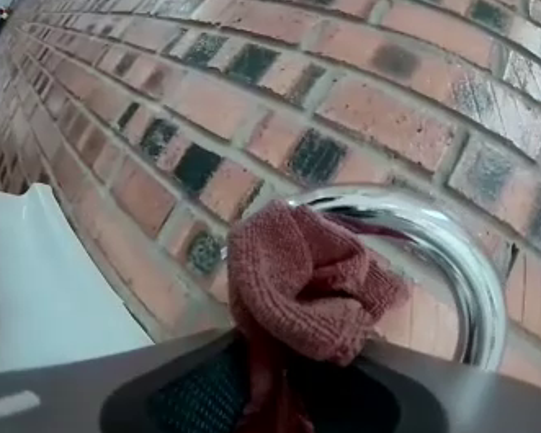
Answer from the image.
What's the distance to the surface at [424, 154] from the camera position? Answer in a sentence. The range from the camera to the surface at [424, 154] is 0.171 metres.
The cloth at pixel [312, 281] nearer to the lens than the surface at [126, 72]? yes
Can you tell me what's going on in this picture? A crumpled reddish cloth is at the gripper beside a shiny curved metal tube, with a brick-patterned surface behind and a white object at the left.
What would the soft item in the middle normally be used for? wiping and cleaning
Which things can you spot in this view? reddish cloth, curved chrome tube, brick-patterned surface, white object, part of the gripper
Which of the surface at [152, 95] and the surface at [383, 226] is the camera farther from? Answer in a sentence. Comparing how far the surface at [152, 95] and the surface at [383, 226] are from the camera, the farther is the surface at [152, 95].
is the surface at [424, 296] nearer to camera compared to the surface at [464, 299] no
